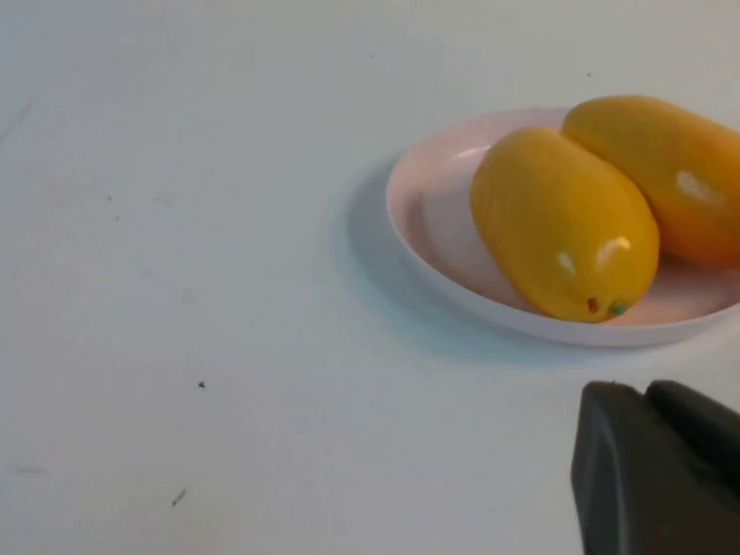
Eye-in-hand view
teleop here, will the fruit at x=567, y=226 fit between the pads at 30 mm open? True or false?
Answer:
False
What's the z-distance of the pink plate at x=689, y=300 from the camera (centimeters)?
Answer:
29.3 cm or so.
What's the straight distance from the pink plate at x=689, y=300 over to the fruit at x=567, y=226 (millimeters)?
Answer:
Somewhere around 72 mm.
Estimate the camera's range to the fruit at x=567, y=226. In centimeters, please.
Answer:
It's about 26.3 cm away.
